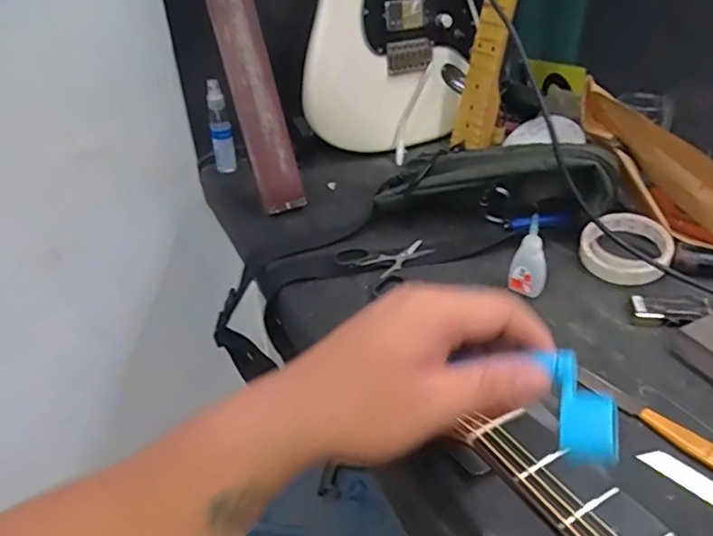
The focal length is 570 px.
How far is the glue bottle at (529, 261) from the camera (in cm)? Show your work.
Edge pixels: (537, 214), (512, 291)
True size: about 7.9 cm
Size in pixels = sqrt((537 - 512)^2 + (291 - 214)^2) = 81 px
Depth = focal length * true size / size in pixels = 570 * 7.9 / 81 = 55.6 cm
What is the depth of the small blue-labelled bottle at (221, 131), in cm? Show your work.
Edge pixels: (212, 78), (228, 173)
True size: about 13.5 cm
Size in pixels = sqrt((228 - 212)^2 + (173 - 78)^2) = 96 px
Depth = focal length * true size / size in pixels = 570 * 13.5 / 96 = 80.2 cm
